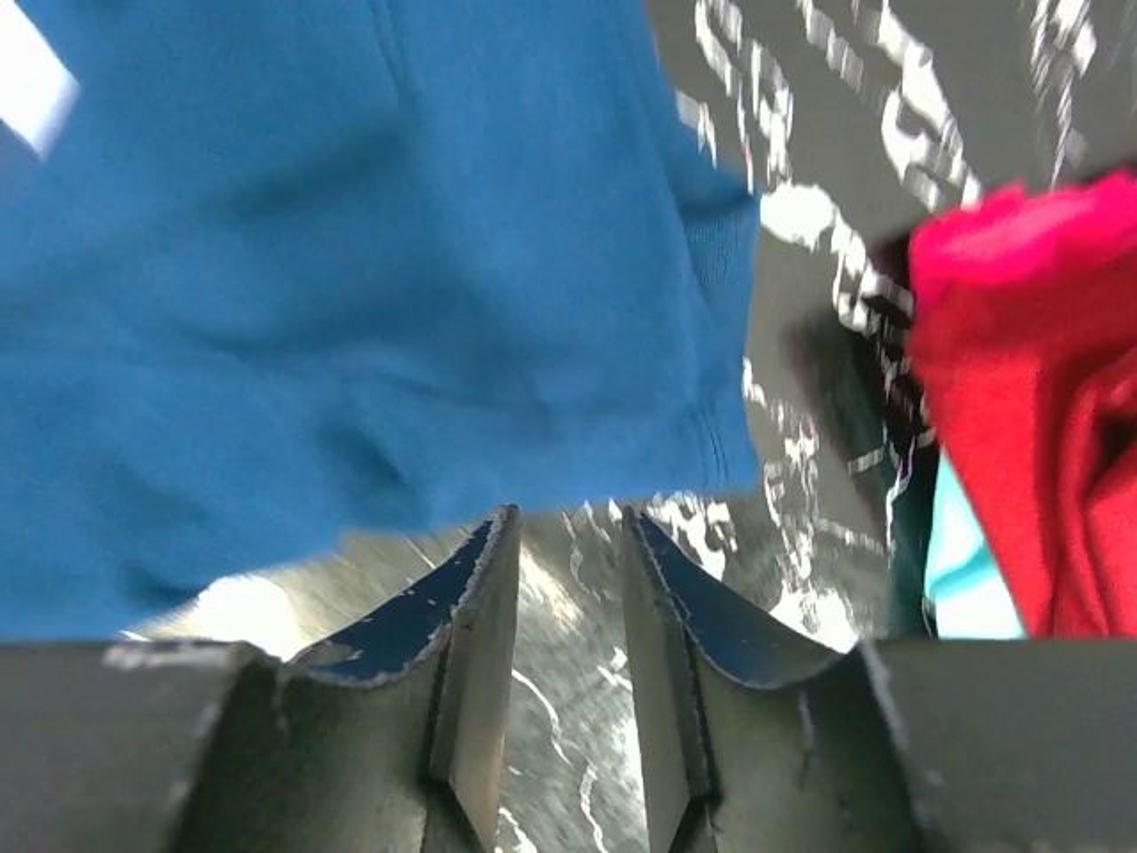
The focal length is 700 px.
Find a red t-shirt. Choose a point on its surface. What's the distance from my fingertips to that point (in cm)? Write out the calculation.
Where the fingertips would meet: pixel (567, 524), depth ≈ 14.9 cm
Red t-shirt: pixel (1031, 393), depth ≈ 20.4 cm
Forward = object depth - fingertip depth = 20.4 - 14.9 = 5.5 cm
Right of the fingertips ≈ 13.7 cm
Down from the fingertips ≈ -3.1 cm
Distance = √(forward² + right² + down²) = √(5.5² + 13.7² + (-3.1)²) = 15.1 cm
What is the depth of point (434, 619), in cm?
8.7
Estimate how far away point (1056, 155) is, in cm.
25.5
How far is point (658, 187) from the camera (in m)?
0.212
